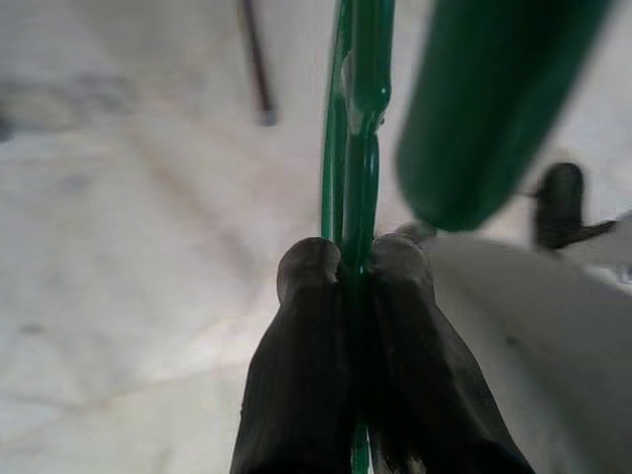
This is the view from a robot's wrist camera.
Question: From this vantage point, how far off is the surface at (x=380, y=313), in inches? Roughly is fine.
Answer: around 3in

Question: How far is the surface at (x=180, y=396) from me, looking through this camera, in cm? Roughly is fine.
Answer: around 69cm

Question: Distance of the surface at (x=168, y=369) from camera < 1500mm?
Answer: yes

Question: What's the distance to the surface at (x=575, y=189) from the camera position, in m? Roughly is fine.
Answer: around 0.60m

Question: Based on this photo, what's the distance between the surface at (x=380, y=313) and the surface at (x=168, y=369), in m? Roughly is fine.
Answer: around 0.70m

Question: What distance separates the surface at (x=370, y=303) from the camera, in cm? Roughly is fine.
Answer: around 8cm

